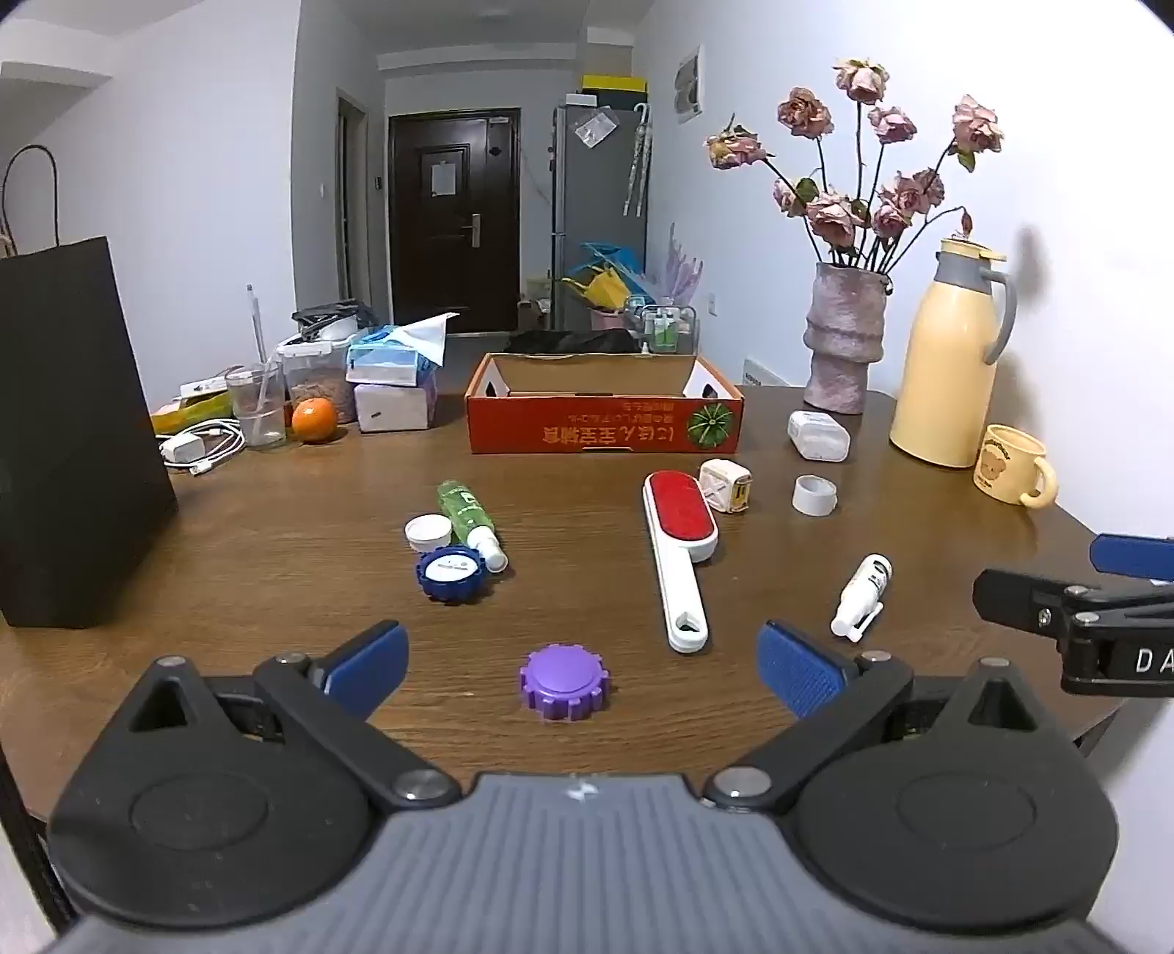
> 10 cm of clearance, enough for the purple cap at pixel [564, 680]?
yes
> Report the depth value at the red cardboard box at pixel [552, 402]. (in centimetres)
60.6 cm
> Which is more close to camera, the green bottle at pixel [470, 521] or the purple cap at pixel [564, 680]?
the purple cap
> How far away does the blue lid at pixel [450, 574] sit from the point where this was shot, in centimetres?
39.4 cm
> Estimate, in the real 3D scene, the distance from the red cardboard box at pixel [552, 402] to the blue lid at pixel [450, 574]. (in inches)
10.7 in
